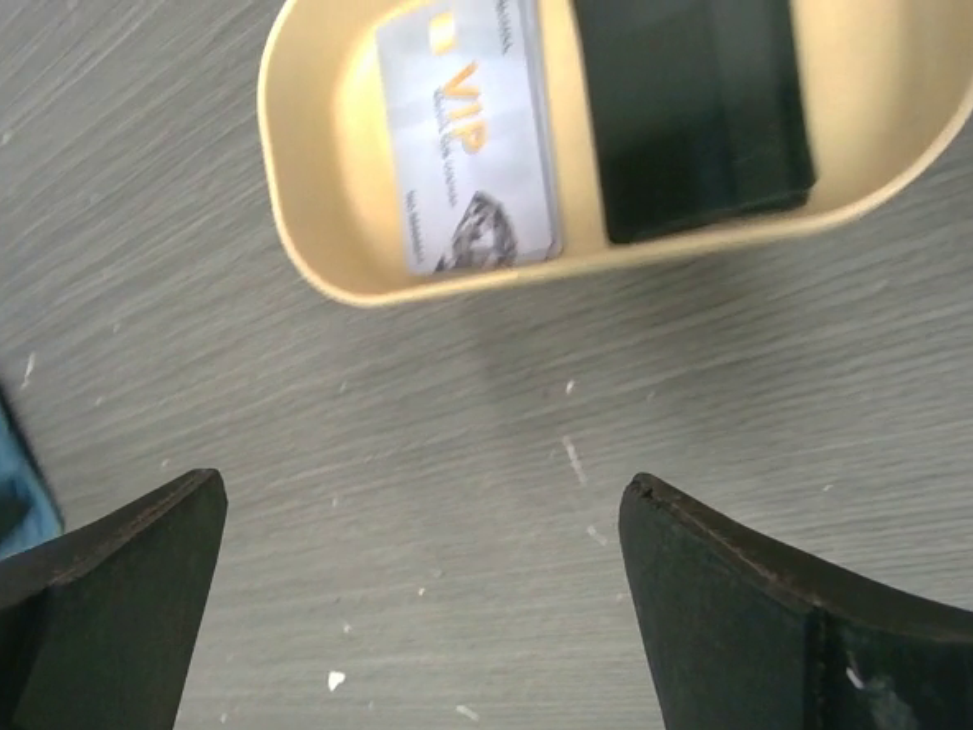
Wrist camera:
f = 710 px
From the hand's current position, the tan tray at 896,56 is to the right.
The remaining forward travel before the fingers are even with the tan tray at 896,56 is 97 mm.
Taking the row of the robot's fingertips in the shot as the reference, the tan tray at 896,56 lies above it.
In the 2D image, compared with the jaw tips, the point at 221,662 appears lower.
